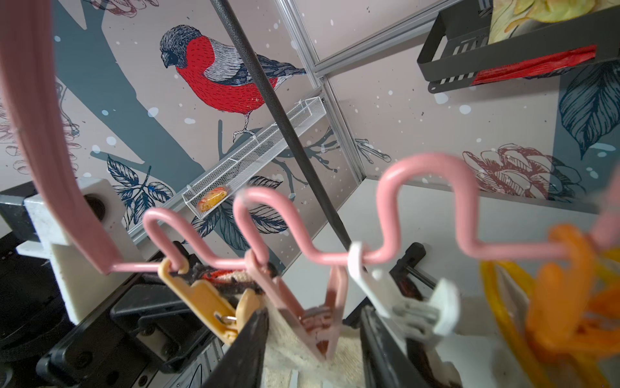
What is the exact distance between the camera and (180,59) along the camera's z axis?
53.2 centimetres

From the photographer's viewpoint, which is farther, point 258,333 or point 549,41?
point 549,41

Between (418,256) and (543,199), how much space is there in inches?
12.42

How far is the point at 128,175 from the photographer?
507mm

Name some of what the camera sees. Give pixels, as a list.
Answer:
- cream plastic peg [201,299]
- orange plastic peg [564,285]
- pink plastic peg [301,309]
- white plastic peg [402,301]

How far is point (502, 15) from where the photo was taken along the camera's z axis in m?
0.298

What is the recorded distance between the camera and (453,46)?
400mm

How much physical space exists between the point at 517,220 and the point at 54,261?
69.6cm

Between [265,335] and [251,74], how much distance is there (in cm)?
24.8

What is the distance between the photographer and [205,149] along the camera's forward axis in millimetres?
592

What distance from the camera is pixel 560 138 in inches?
17.14

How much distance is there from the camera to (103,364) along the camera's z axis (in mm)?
131

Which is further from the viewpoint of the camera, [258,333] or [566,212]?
[566,212]

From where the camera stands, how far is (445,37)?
41.1 cm

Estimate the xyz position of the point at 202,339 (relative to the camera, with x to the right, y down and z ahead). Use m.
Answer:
(-0.078, 0.098, 0.155)

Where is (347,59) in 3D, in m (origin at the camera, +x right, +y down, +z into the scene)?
(0.102, -0.343, 0.607)

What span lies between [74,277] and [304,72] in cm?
73.6

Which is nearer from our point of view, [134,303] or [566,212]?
[134,303]
